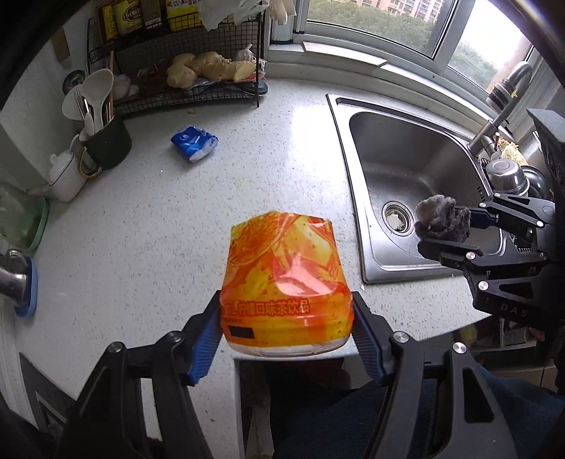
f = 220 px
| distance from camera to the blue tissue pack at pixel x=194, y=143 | 26.8 cm |
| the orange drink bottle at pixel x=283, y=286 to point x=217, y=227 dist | 17.9 cm |
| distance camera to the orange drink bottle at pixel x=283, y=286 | 8.9 cm |
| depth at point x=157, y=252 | 22.7 cm |
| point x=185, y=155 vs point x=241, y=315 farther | point x=185, y=155 |
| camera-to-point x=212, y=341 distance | 8.7 cm |
